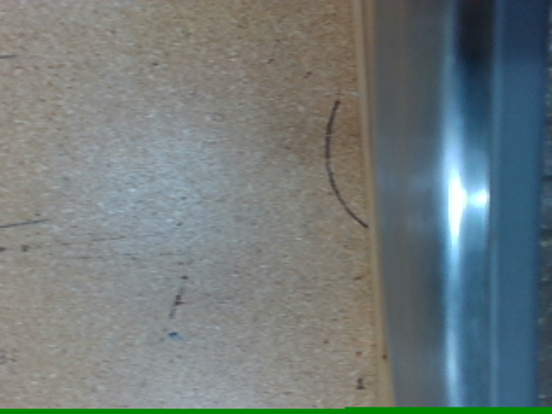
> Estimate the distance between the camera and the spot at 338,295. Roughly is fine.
around 32 cm
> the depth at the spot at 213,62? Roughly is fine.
around 28 cm
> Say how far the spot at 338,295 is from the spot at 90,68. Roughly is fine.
around 19 cm
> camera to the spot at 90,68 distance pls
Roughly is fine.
around 27 cm
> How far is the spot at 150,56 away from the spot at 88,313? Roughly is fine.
around 15 cm
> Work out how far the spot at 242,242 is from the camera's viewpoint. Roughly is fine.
around 30 cm
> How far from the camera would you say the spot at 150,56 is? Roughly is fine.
around 27 cm
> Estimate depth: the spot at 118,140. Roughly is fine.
around 28 cm
